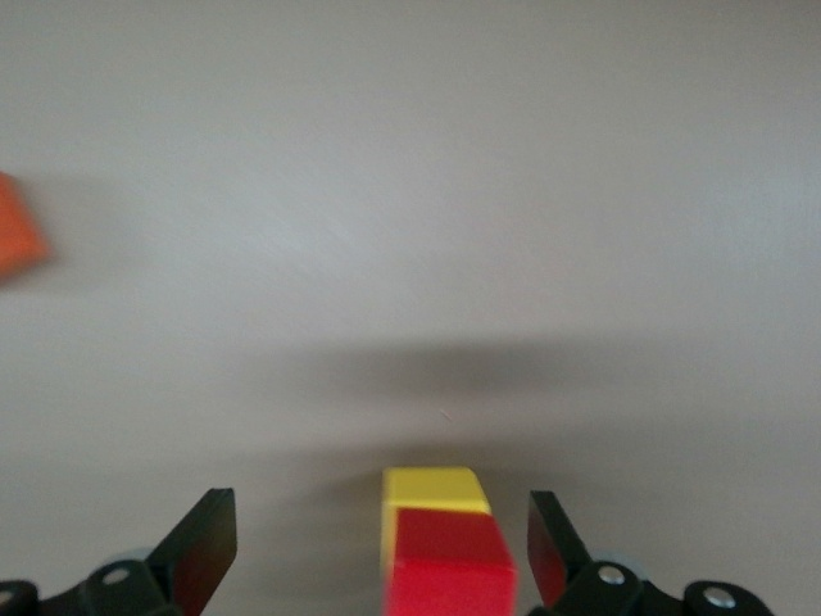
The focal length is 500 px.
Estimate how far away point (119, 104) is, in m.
0.271
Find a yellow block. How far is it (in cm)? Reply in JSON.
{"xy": [449, 488], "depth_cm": 26.2}
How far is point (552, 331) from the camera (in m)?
0.291
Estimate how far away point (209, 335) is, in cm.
28.1
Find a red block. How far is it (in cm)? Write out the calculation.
Location: (454, 567)
Edges: (394, 562), (513, 562)
Apparent size = 513 − 394 = 119 px
Real size ≈ 4.5 cm
Distance = focal length × real size ÷ apparent size = 500 × 4.5 ÷ 119 = 18.9 cm
